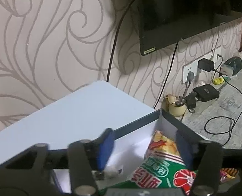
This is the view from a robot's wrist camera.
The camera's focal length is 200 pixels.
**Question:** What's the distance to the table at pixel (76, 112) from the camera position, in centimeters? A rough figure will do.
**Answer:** Around 36 centimeters.

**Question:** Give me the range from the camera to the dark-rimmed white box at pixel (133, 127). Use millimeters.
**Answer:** It's about 269 millimeters away.

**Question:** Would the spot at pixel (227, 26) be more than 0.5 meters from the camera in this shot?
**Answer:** yes

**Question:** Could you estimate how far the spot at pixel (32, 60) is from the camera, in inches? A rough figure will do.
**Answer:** It's 18 inches away.

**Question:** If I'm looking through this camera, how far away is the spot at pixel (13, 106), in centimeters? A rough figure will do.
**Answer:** About 47 centimeters.

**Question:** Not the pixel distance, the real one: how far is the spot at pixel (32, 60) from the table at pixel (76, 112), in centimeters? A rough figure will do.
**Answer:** Approximately 20 centimeters.

